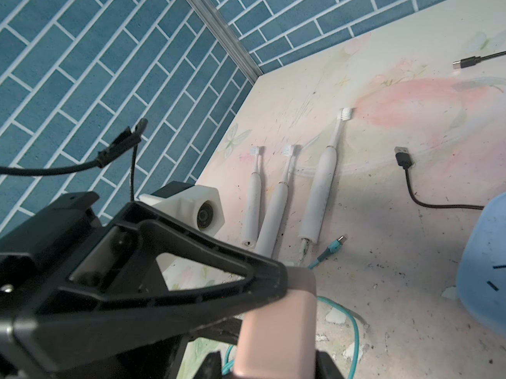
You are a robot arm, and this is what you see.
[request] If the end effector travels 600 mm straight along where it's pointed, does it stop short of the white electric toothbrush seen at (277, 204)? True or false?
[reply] False.
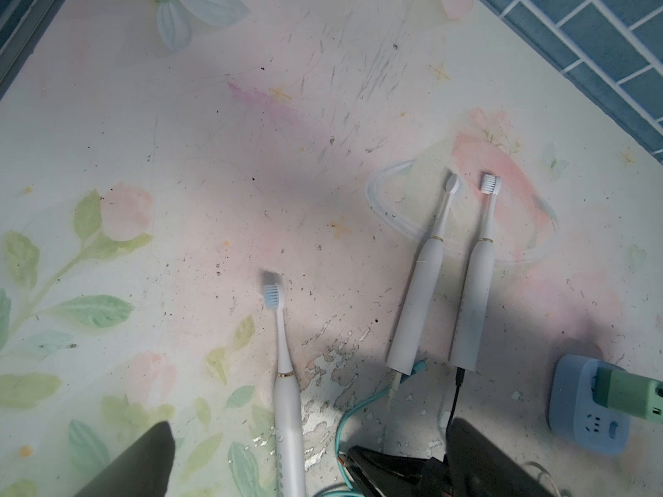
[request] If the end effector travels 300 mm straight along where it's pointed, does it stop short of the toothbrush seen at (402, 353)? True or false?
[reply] False.
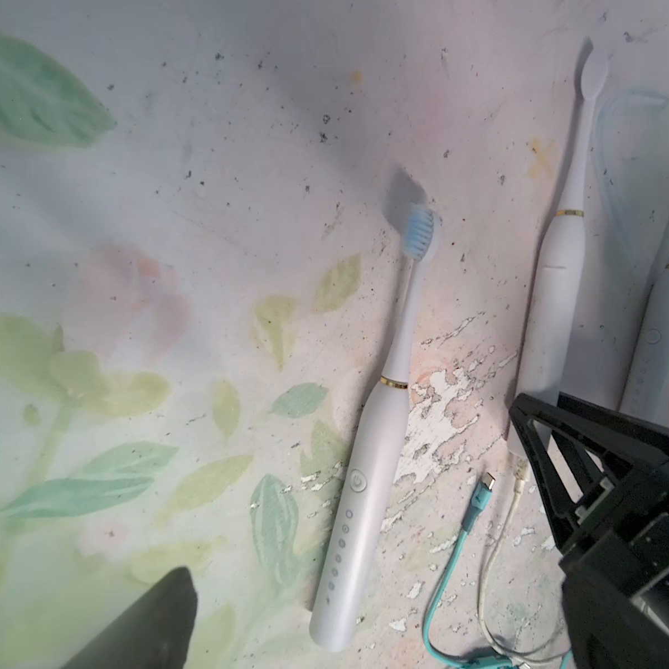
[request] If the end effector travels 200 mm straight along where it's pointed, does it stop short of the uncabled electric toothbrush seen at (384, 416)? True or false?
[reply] False.
